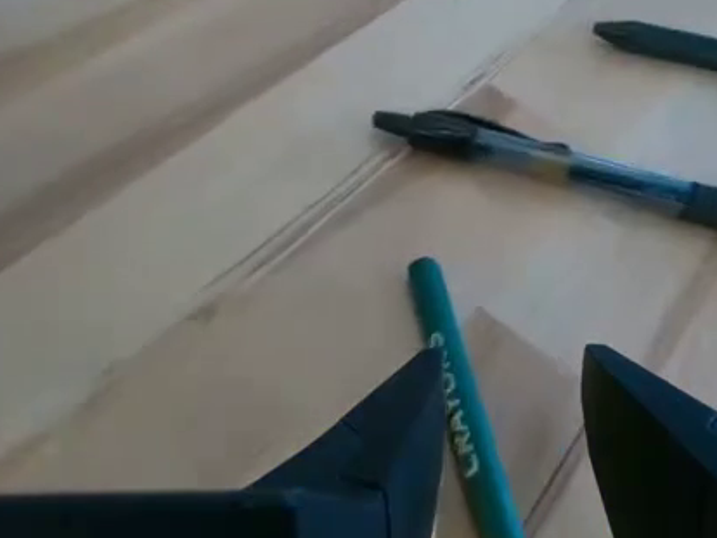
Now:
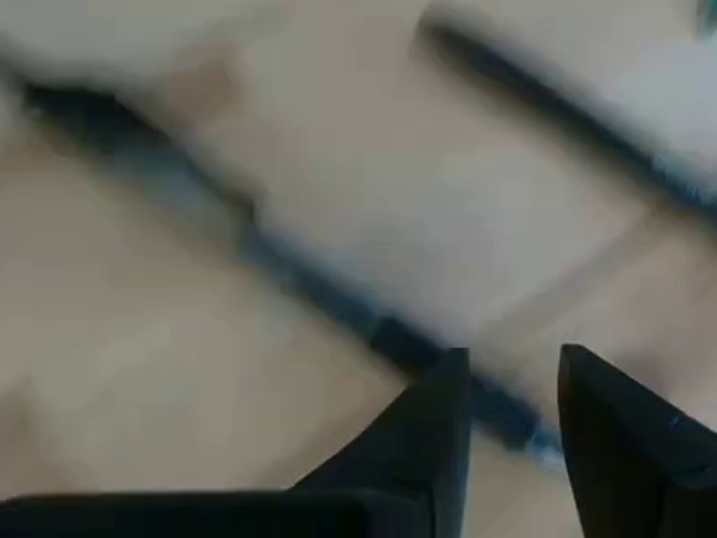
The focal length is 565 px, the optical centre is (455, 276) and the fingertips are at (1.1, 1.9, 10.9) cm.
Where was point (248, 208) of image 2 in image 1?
[564, 147]
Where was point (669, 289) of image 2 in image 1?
out of view
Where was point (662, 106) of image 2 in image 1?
out of view
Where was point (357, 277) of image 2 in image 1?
[646, 177]
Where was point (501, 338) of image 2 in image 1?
out of view
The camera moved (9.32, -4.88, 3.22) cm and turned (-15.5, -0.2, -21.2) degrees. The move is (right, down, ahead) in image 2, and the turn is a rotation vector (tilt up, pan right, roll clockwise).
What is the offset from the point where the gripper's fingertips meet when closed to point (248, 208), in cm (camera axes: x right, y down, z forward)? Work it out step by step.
Match in image 1: (564, 147)
Lens distortion: small
Corrected for the turn = (564, 147) rotated by (15.5, 0.2, 21.2) degrees = (649, 31)
Parallax in x = 649 - 248 = 401 px
Pixels from centre = 649 - 455 = 194 px
Depth = (focal length · move right - pixels from centre · move ahead) / parallax = (565 · 9.32 - 194 · 3.22) / 401 = (5265.8 - 624.68) / 401 = 4641.12 / 401 = 11.6 cm
Right of the camera = (x - centre x) · depth / focal length = (248 - 455) · 11.6 / 565 = -4.2 cm
Down from the camera = (y - centre y) · depth / focal length = (208 - 276) · 11.6 / 565 = -1.4 cm
From the fingertips = (right, down, depth) - fingertips = (-4.2, -1.4, 11.6) - (1.1, 1.9, 10.9) = (-5.3, -3.3, 0.7) cm
Between the fingers? no
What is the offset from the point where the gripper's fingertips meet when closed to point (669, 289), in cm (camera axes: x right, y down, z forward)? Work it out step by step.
Match in image 1: out of view, so can't triangulate
Depth by eye ≈ 14.4 cm
Right of the camera = (x - centre x) · depth / focal length = (669 - 455) · 14.4 / 565 = 5.5 cm
Down from the camera = (y - centre y) · depth / focal length = (289 - 276) · 14.4 / 565 = 0.3 cm
From the fingertips = (right, down, depth) - fingertips = (5.5, 0.3, 14.4) - (1.1, 1.9, 10.9) = (4.4, -1.6, 3.5) cm
Between the fingers? no
